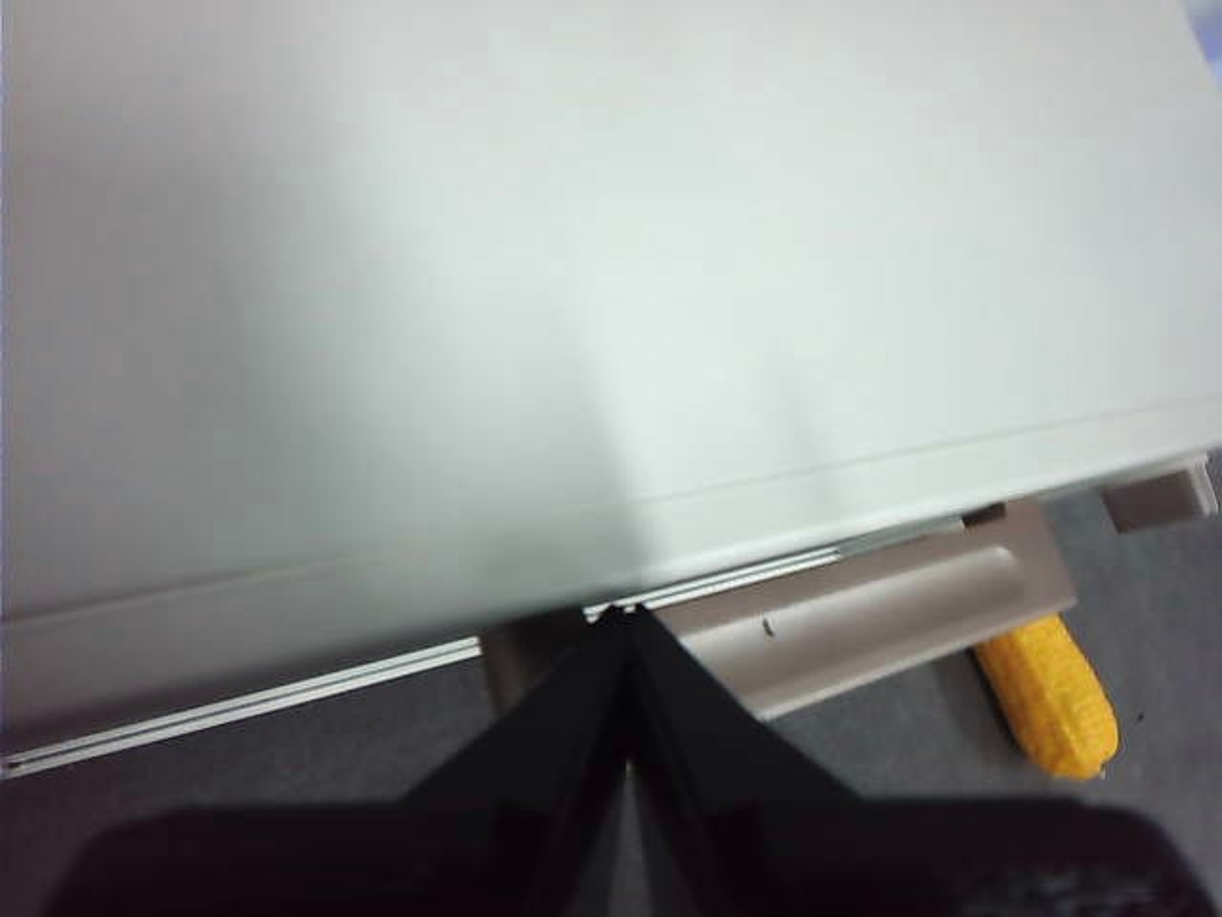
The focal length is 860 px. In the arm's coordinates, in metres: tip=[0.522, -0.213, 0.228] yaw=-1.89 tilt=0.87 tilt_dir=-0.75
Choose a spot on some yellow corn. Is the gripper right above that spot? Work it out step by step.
Yellow corn: at (1051, 692)
Where the gripper would land: (353, 771)
Gap right in the picture ≈ 0.306 m
Gap up in the picture ≈ 0.041 m
Picture right, in the arm's axes = (cos(yaw), sin(yaw)) = (cos(-1.89), sin(-1.89)) = (-0.314, -0.949)
Picture up, in the arm's axes = (-sin(yaw), cos(yaw)) = (0.949, -0.314)
Move = gap right × picture right + gap up × picture up = 0.306 × (-0.314, -0.949) + 0.041 × (0.949, -0.314) = (-0.057, -0.303) m
Goal = tip + move = (0.522, -0.213) + (-0.057, -0.303) = (0.465, -0.516) m
Length of the move = √((-0.057)² + (-0.303)²) = 0.308 m
Lined up (within 0.02 m)? 0.308 ≥ 0.02, so no
